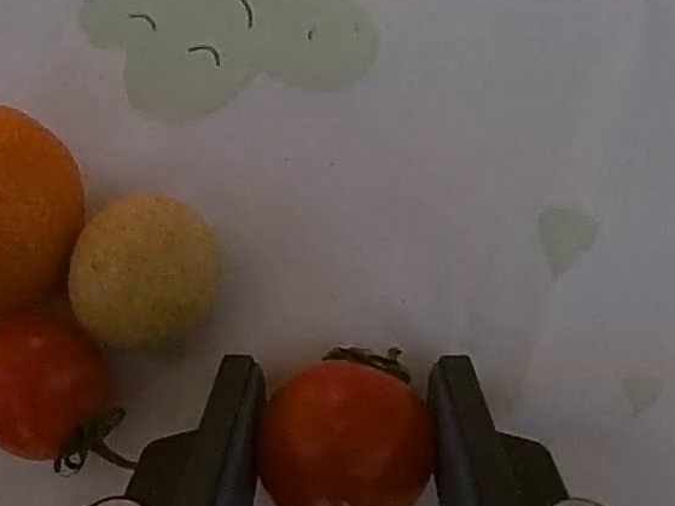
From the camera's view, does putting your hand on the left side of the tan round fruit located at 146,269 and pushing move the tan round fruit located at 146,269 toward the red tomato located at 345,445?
yes
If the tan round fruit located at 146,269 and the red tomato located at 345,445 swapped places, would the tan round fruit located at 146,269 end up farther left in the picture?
no
